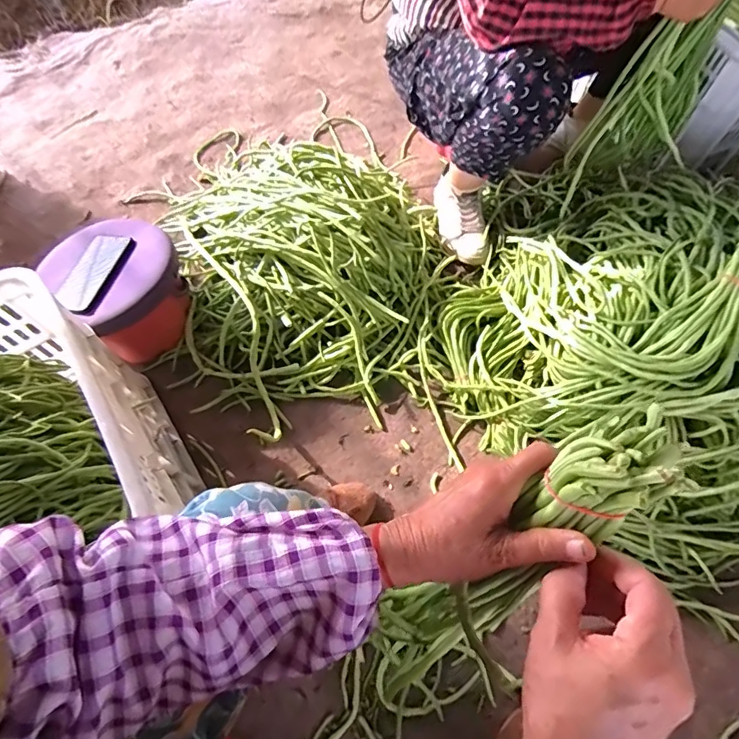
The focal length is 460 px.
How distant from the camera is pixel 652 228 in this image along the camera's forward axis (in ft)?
2.472

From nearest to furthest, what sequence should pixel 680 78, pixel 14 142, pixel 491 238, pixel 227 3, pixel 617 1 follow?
1. pixel 617 1
2. pixel 680 78
3. pixel 491 238
4. pixel 14 142
5. pixel 227 3

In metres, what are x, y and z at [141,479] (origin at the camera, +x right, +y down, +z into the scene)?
(-0.267, 0.128, 0.534)

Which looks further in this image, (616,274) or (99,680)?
(616,274)

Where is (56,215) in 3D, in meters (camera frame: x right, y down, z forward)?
(-0.693, -0.341, 1.011)

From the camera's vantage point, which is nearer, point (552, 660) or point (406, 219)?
point (552, 660)

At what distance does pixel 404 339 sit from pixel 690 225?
49.1cm

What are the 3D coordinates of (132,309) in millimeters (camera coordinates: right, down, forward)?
(-375, -95, 721)

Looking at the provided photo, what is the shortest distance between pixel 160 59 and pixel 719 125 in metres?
1.340

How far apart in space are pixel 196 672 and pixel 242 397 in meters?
0.595

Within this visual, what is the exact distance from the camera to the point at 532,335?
792mm

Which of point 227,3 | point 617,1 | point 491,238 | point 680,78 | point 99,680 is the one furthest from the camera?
point 227,3

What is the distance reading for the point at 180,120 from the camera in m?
1.136

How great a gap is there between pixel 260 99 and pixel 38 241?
0.630 m

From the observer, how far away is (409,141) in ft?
3.652

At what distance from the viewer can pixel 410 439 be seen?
823mm

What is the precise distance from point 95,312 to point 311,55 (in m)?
0.997

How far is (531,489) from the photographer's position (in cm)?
29.6

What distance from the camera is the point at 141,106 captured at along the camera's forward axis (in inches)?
45.52

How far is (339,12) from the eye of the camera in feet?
4.388

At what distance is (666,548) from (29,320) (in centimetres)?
97.5

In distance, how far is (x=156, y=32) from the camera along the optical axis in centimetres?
124.5

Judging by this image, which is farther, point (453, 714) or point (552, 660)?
point (453, 714)
